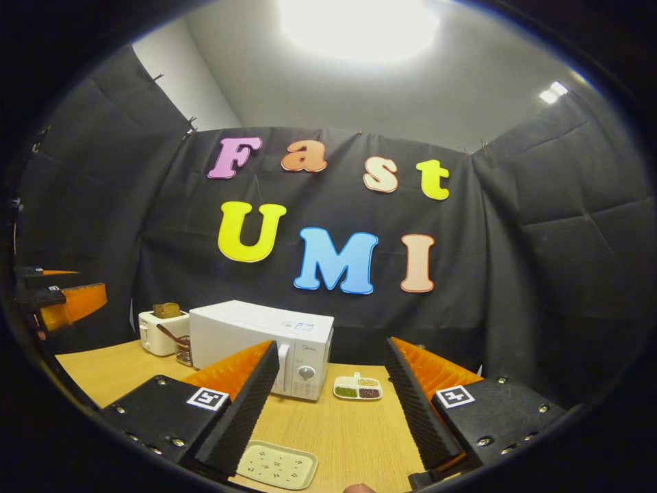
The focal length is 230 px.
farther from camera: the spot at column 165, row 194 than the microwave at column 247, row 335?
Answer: Yes.
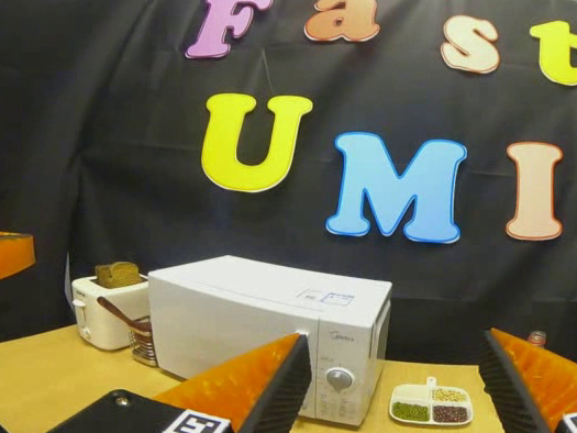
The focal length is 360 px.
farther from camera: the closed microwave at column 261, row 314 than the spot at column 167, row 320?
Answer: No.
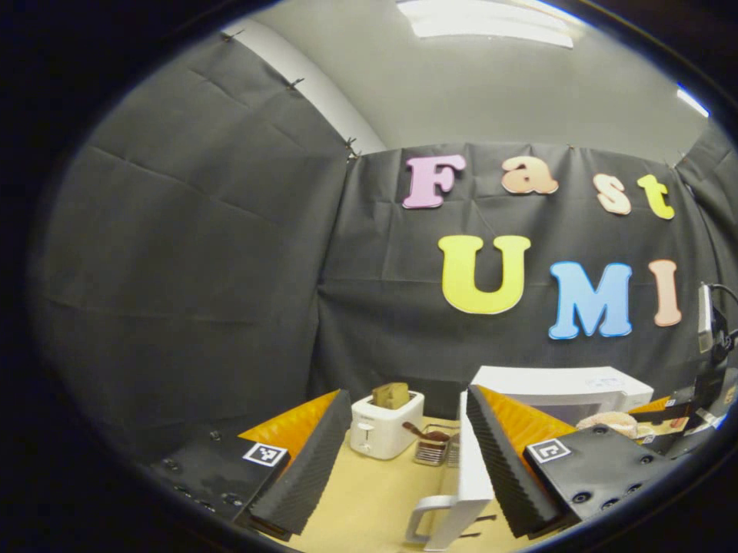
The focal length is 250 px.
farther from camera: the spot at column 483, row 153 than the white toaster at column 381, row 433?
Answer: Yes.
